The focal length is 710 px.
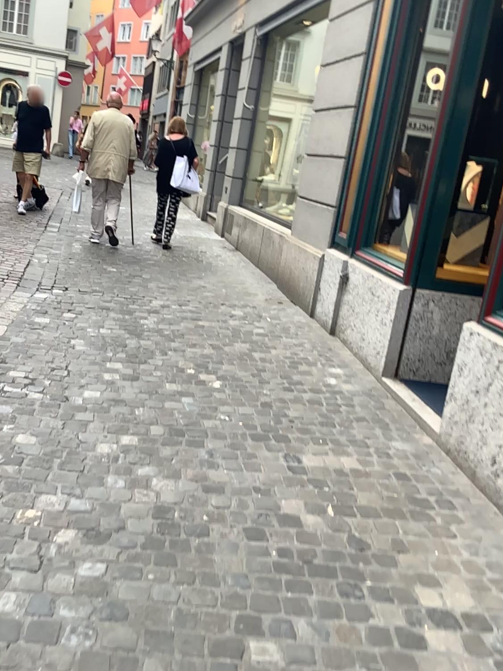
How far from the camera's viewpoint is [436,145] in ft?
14.3

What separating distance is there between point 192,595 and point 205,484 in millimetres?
735

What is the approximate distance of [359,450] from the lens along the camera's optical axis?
350 centimetres

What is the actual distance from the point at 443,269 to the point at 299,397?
1.21 metres

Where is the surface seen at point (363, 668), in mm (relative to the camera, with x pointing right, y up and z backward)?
(308, -922, -2029)

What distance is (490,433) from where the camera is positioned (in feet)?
10.5

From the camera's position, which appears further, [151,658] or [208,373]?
[208,373]

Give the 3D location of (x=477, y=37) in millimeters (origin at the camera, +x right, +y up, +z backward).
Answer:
(1266, 1668, -3970)

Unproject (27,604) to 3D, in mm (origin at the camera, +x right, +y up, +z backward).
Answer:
(-638, -767, -2045)

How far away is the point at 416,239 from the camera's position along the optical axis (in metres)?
4.55

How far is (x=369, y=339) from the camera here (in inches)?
198

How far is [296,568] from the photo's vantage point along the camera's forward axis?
8.04 ft

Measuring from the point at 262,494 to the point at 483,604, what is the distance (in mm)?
909

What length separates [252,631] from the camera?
210cm

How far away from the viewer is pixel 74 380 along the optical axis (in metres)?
3.85

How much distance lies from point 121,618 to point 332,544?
0.88 m

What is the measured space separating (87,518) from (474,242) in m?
2.84

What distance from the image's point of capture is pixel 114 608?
2.10 metres

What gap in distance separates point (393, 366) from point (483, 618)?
2.33 m
